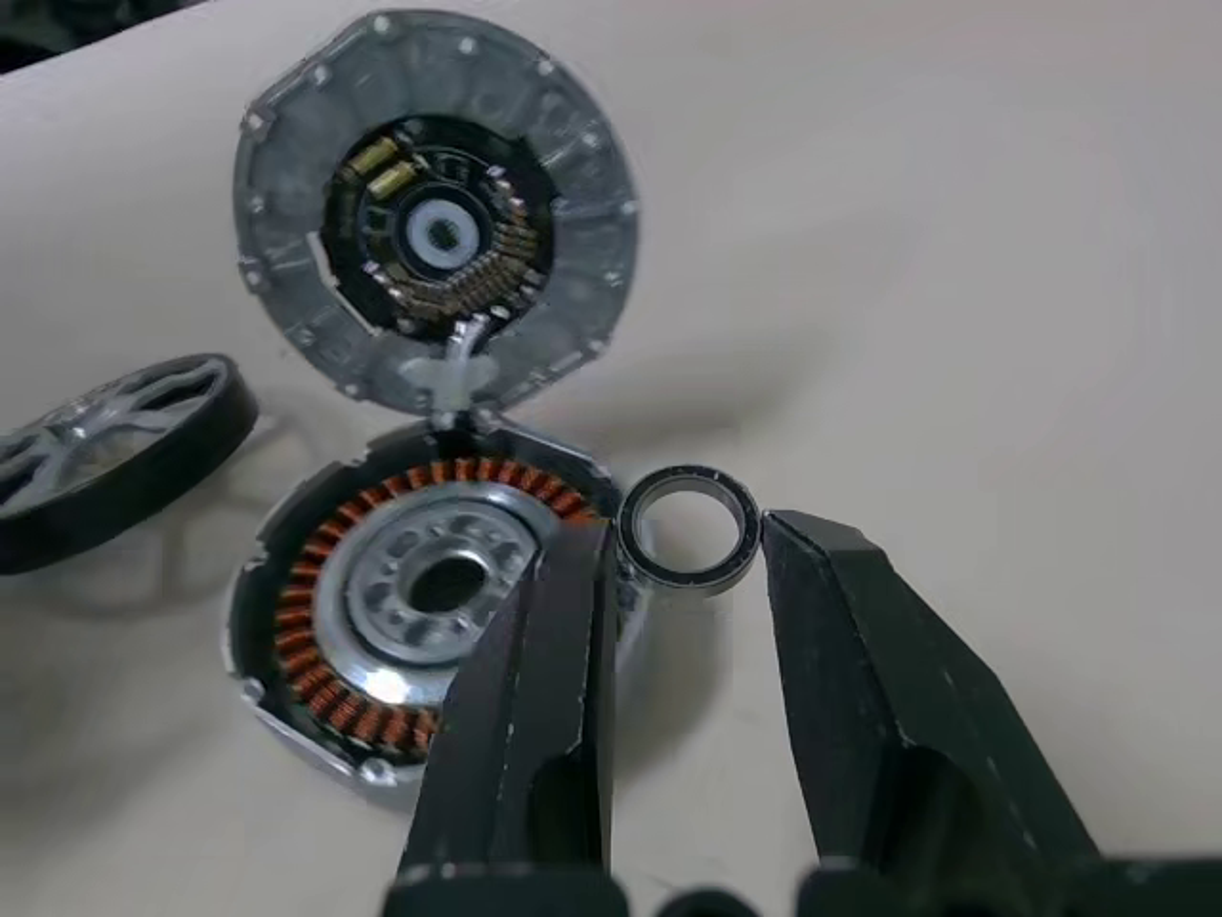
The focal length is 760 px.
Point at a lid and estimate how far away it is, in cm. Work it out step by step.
Location: (434, 201)
Endpoints: (315, 53), (558, 377)
Span in pixels = sqrt((558 - 315)^2 + (377 - 53)^2) = 405 px
Physical span: about 8.6 cm
Distance from the camera = focal length * physical span / span in pixels = 760 * 8.6 / 405 = 16.1 cm
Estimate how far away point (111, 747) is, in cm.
17.3
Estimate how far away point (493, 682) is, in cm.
6.8
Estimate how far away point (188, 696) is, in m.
0.180
